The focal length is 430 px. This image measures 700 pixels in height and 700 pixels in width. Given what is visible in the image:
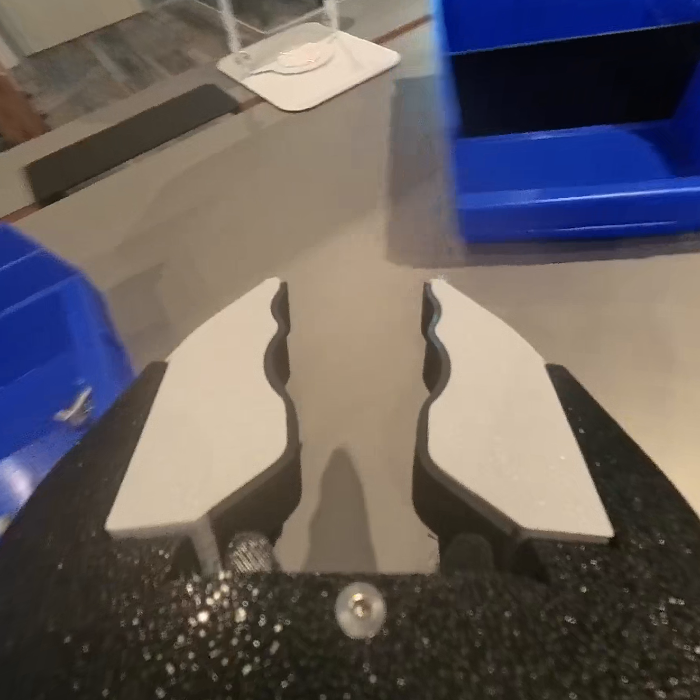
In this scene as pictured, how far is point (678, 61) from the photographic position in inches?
11.70

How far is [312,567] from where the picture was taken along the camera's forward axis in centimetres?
21.9

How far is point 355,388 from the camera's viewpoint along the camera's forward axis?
0.875 feet

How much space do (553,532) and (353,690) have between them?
0.114 feet

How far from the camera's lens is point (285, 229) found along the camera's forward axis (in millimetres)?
359

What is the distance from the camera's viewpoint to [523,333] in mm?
267

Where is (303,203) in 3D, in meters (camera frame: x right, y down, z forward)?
(-0.041, -0.134, 0.373)

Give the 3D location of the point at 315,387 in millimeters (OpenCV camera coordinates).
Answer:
(-21, 22, 272)

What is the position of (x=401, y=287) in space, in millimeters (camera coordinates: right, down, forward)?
(38, -47, 304)

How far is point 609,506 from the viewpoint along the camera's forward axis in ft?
0.219

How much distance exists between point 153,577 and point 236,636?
16 millimetres

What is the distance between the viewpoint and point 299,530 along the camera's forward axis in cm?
22.9

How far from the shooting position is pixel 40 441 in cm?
28.1

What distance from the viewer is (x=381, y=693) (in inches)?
1.84
